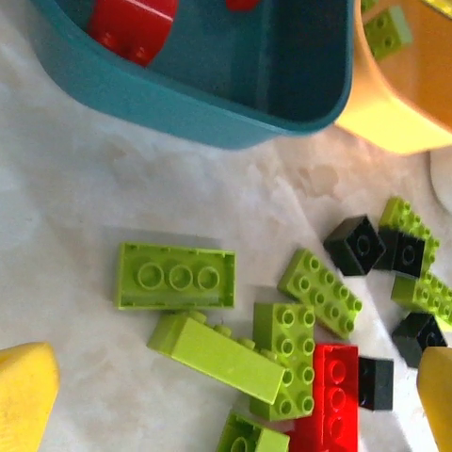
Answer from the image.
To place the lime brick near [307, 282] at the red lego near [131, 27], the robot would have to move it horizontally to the left in the image.
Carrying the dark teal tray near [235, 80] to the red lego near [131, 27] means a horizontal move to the left in the frame.
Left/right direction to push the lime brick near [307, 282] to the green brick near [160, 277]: left.
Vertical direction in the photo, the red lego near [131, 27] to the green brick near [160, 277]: down.
